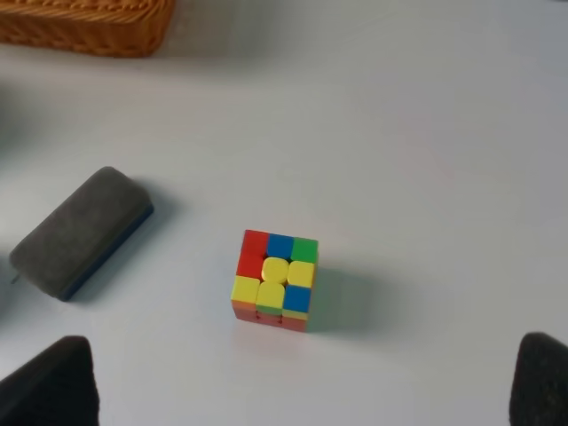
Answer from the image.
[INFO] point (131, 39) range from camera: 493 mm
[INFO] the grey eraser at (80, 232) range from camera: 429 mm
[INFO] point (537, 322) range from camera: 424 mm
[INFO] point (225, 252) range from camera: 453 mm
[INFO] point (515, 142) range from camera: 485 mm
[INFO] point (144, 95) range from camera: 516 mm
